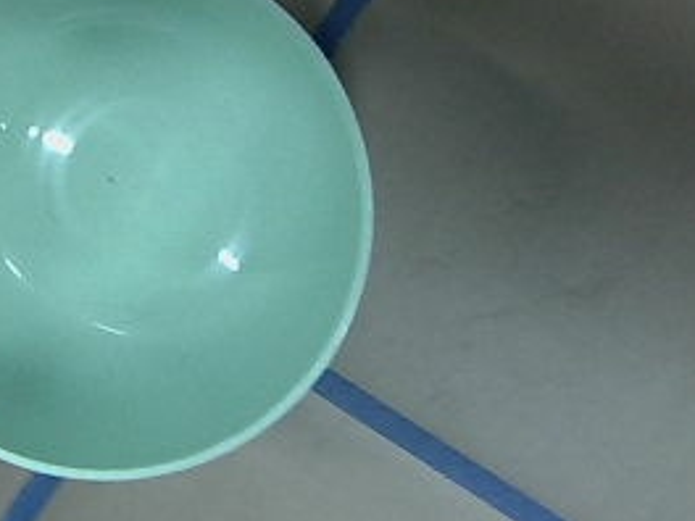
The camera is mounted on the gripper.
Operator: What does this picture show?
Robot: It shows an overhead view of part of a shiny, light green bowl on a grey surface with blue stripes.
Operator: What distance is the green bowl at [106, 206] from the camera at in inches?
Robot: About 15 inches.
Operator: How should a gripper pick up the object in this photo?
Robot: Pinch the rim with one finger inside and one outside, then lift it gently while keeping it level.
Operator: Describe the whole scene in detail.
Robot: A glossy, pale green bowl is seen from above, cut off by the left and top edges of the photo, with bright reflections on its inside. It sits on a plain grey surface marked with strips of blue, which look like tape. The right side of the surface is bare and grows darker toward the top.
